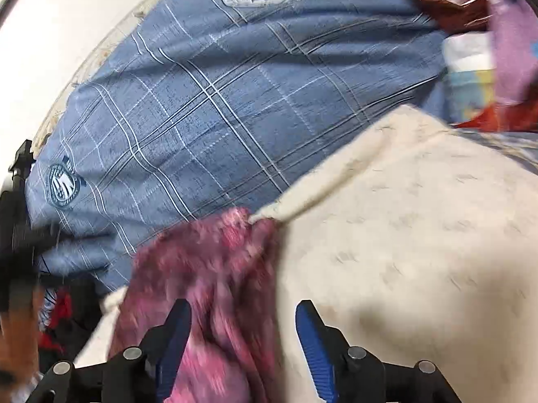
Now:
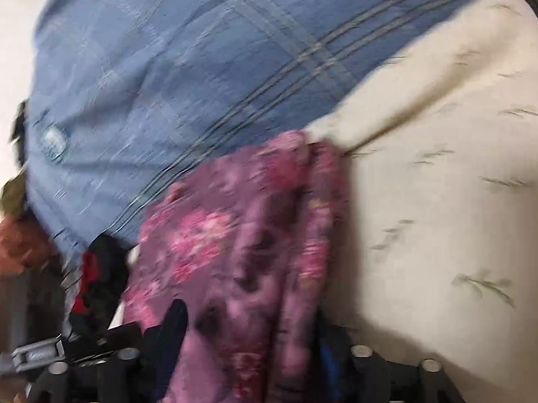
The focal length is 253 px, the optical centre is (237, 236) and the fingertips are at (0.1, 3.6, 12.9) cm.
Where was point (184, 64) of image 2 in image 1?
[193, 160]
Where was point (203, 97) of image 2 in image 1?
[200, 184]
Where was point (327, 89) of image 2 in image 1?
[275, 187]
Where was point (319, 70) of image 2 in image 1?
[273, 176]
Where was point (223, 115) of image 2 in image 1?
[212, 197]
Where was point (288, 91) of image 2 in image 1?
[254, 187]
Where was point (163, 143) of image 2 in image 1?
[164, 210]
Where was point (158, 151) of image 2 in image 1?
[160, 215]
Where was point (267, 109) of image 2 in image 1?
[240, 196]
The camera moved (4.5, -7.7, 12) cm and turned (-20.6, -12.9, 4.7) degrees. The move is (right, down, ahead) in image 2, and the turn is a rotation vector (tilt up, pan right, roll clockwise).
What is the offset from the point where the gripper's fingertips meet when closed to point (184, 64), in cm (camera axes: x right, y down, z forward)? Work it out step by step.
Match in image 1: (193, 160)
Lens distortion: too large to triangulate
Depth ≈ 18.5 cm
Right of the camera ≈ -4.8 cm
Down from the camera ≈ -15.5 cm
Offset = (right, down, depth) - fingertips = (-4.8, -15.5, 18.5) - (0.1, 3.6, 12.9) = (-4.9, -19.1, 5.6) cm
Is that point where the fingertips would close? no
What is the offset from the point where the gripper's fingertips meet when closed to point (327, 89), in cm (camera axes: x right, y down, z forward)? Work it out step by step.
Match in image 1: (275, 187)
Lens distortion: too large to triangulate
Depth ≈ 16.1 cm
Right of the camera ≈ 6.9 cm
Down from the camera ≈ -11.3 cm
Offset = (right, down, depth) - fingertips = (6.9, -11.3, 16.1) - (0.1, 3.6, 12.9) = (6.8, -14.9, 3.2) cm
Is that point where the fingertips would close? no
